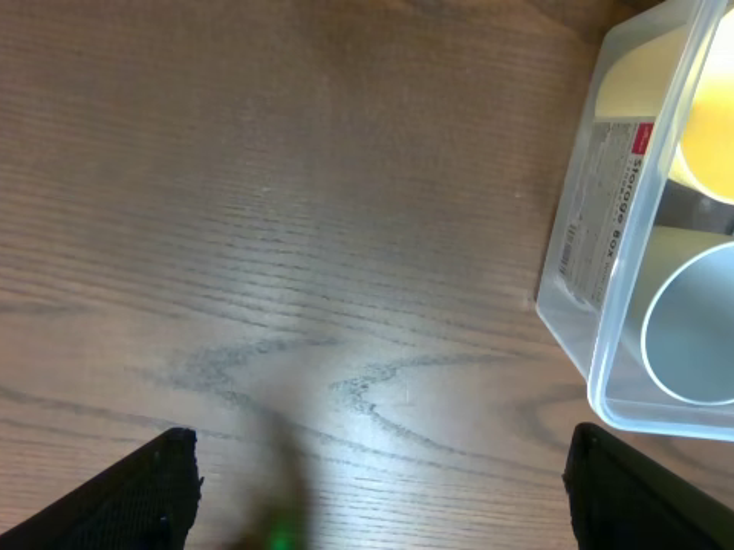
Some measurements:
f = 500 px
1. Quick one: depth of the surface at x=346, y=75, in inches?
9.9 in
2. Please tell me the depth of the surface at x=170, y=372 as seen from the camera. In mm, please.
297 mm
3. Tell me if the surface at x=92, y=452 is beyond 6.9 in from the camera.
yes
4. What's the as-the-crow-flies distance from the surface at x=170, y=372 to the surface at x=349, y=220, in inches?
5.5 in
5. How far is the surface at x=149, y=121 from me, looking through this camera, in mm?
254 mm
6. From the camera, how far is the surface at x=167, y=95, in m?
0.250 m
